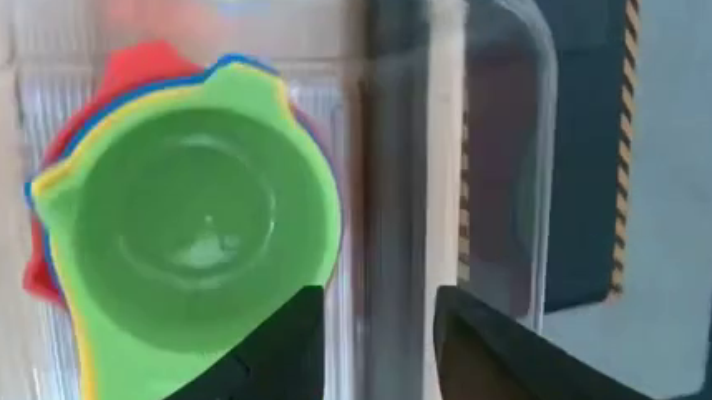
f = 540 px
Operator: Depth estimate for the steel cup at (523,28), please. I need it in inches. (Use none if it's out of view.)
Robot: none
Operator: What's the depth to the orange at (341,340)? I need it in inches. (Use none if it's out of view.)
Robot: none
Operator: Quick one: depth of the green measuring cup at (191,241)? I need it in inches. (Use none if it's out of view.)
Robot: 6
